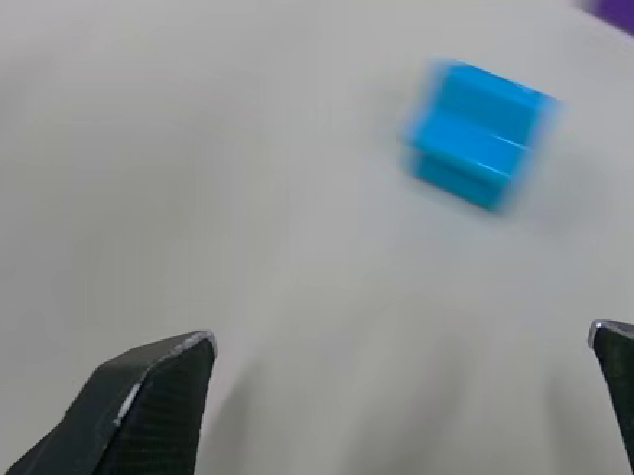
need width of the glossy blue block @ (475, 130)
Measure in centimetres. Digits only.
3.0
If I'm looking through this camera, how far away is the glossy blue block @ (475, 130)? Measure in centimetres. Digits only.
15.1
